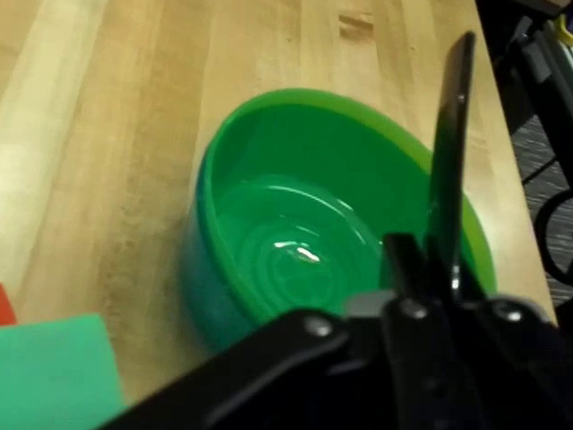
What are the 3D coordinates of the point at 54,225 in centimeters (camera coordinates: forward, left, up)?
(25.5, 8.7, -0.4)

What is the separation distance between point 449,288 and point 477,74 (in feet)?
1.171

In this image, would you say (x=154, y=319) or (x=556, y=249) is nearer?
(x=154, y=319)

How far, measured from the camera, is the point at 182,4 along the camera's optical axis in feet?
1.178

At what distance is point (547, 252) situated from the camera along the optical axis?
1.162 metres

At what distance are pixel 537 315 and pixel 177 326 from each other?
15.7cm

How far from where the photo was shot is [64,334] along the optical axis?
147 millimetres

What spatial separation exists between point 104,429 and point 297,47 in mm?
319

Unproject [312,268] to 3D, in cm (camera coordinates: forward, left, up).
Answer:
(28.1, -1.1, -2.3)

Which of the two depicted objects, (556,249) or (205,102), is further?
(556,249)

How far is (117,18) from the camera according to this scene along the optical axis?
0.331 meters

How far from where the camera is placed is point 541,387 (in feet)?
0.319

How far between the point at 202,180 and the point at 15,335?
0.300 feet

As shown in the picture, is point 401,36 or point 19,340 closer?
point 19,340

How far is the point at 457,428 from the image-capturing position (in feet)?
0.287

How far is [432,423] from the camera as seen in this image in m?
0.088

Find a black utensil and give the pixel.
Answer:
[452,153]

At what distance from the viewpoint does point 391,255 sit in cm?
15.6

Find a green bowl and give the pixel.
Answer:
(294,235)
